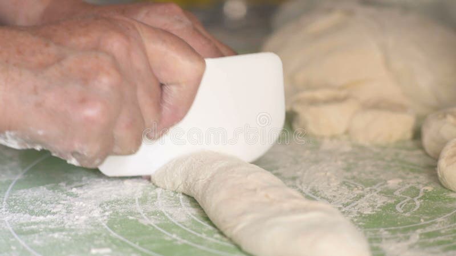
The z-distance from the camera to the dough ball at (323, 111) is 65.0 centimetres.
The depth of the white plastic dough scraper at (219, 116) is 54.4 centimetres.
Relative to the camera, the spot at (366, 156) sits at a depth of 60.8 centimetres.
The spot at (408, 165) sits 59.0 centimetres from the camera.
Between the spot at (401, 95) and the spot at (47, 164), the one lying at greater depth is the spot at (401, 95).
